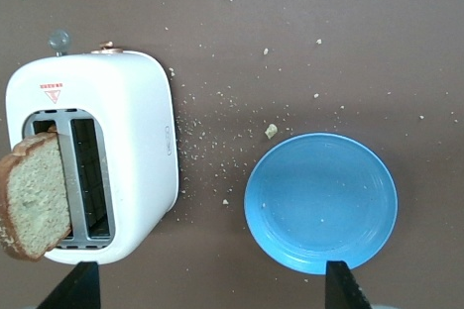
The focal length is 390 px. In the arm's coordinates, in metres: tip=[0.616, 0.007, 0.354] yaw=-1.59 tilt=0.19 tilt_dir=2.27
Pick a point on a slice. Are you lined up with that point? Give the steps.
Slice: pixel (29, 208)
Where the gripper would land: (268, 114)
Gap right in the picture ≈ -0.201 m
Gap up in the picture ≈ -0.048 m
Picture right, in the arm's axes = (cos(yaw), sin(yaw)) = (cos(-1.59), sin(-1.59)) = (-0.019, -1.000)
Picture up, in the arm's axes = (-sin(yaw), cos(yaw)) = (1.000, -0.019)
Move = gap right * picture right + gap up * picture up = -0.201 * (-0.019, -1.000) + (-0.048) * (1.000, -0.019) = (-0.044, 0.202) m
New position = tip + move = (0.616, 0.007) + (-0.044, 0.202) = (0.572, 0.209) m
Length of the move = sqrt((-0.044)^2 + 0.202^2) = 0.207 m
Lined up (within 0.02 m)? 0.207 >= 0.02, so no
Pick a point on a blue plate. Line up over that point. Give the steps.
Blue plate: pixel (321, 199)
Where the gripper would land: (268, 114)
Gap right in the picture ≈ 0.072 m
Gap up in the picture ≈ -0.116 m
Picture right, in the arm's axes = (cos(yaw), sin(yaw)) = (cos(-1.59), sin(-1.59)) = (-0.019, -1.000)
Picture up, in the arm's axes = (-sin(yaw), cos(yaw)) = (1.000, -0.019)
Move = gap right * picture right + gap up * picture up = 0.072 * (-0.019, -1.000) + (-0.116) * (1.000, -0.019) = (-0.117, -0.070) m
New position = tip + move = (0.616, 0.007) + (-0.117, -0.070) = (0.499, -0.063) m
Length of the move = sqrt((-0.117)^2 + (-0.070)^2) = 0.136 m
Lined up already (within 0.02 m)? 0.136 >= 0.02, so no
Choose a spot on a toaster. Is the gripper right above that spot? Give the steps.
Toaster: pixel (103, 97)
Where the gripper would land: (268, 114)
Gap right in the picture ≈ -0.148 m
Gap up in the picture ≈ 0.046 m
Picture right, in the arm's axes = (cos(yaw), sin(yaw)) = (cos(-1.59), sin(-1.59)) = (-0.019, -1.000)
Picture up, in the arm's axes = (-sin(yaw), cos(yaw)) = (1.000, -0.019)
Move = gap right * picture right + gap up * picture up = -0.148 * (-0.019, -1.000) + 0.046 * (1.000, -0.019) = (0.049, 0.147) m
New position = tip + move = (0.616, 0.007) + (0.049, 0.147) = (0.665, 0.154) m
Length of the move = sqrt(0.049^2 + 0.147^2) = 0.155 m
Lined up (within 0.02 m)? 0.155 >= 0.02, so no
